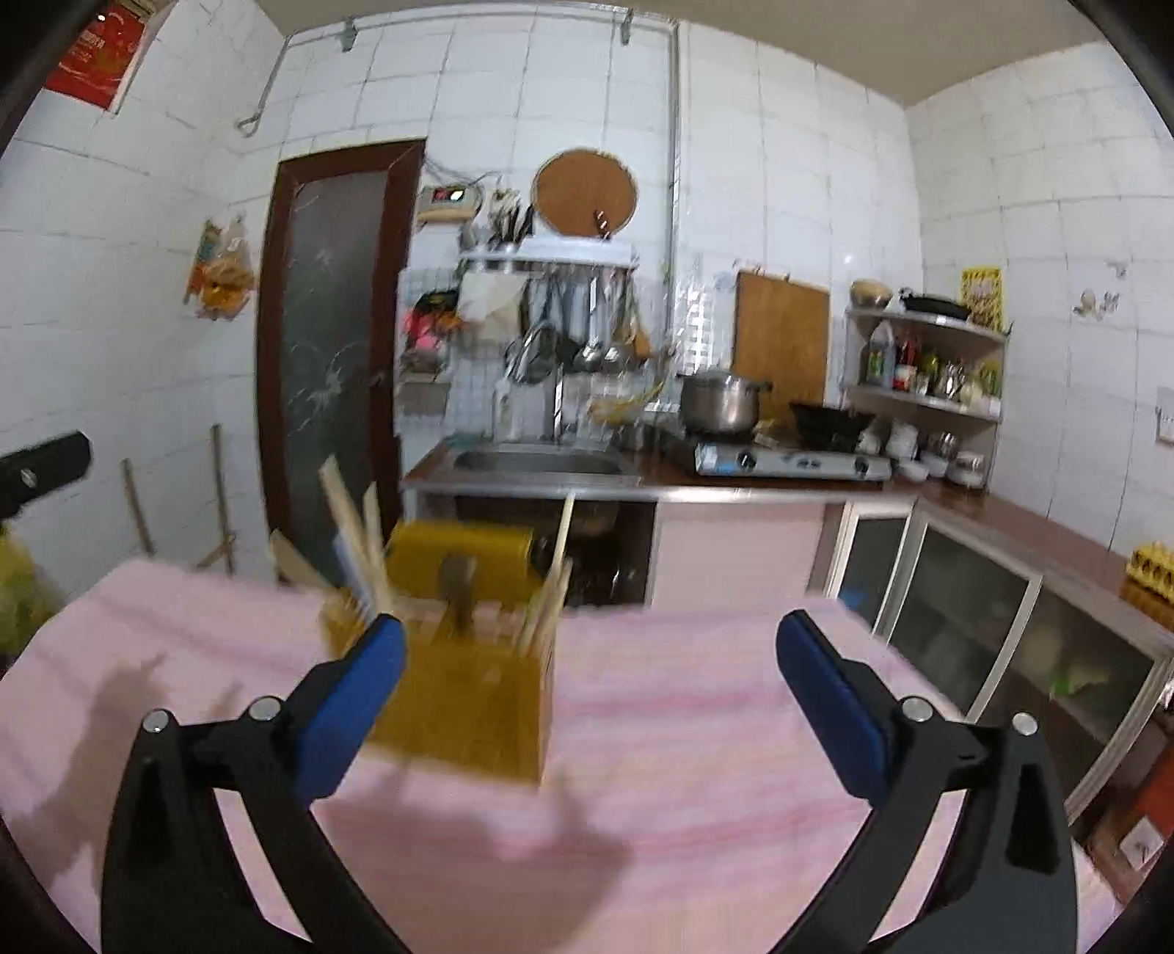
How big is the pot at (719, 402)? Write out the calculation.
Physical span ≈ 23.2 cm
Edges: (681, 397), (759, 408)
Apparent span = √((759 - 681)² + (408 - 397)²) = 79 px
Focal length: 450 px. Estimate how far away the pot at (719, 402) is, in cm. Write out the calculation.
Distance = focal length · physical span / apparent span = 450 · 23.2 / 79 = 132.2 cm
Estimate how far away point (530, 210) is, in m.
1.363
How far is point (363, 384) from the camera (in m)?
1.491
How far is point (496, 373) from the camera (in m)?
1.515
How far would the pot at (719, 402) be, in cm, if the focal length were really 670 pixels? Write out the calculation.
Distance = focal length · physical span / apparent span = 670 · 23.2 / 79 = 196.8 cm
